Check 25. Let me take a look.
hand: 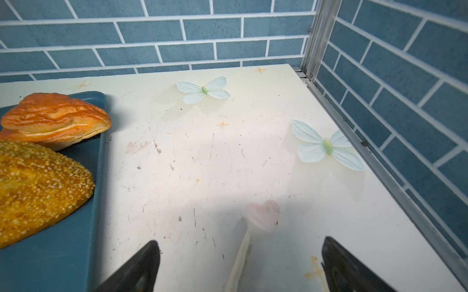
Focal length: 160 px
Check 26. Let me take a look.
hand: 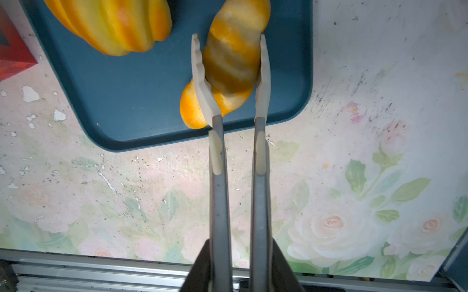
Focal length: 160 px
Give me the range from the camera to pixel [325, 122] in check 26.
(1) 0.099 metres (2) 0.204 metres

2

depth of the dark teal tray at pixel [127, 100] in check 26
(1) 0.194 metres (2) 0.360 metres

1

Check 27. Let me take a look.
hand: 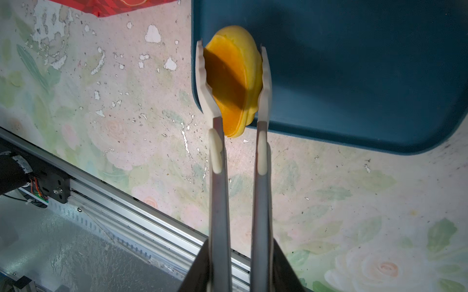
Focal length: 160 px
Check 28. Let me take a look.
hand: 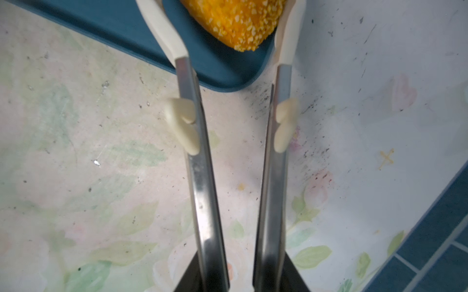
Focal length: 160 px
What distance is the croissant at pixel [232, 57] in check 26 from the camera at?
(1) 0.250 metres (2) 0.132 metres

2

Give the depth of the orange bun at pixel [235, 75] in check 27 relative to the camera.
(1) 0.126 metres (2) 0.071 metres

1

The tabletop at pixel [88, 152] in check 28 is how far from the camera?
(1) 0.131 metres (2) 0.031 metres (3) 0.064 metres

1

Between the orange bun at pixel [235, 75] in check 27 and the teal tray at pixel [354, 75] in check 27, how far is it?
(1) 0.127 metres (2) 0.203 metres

1

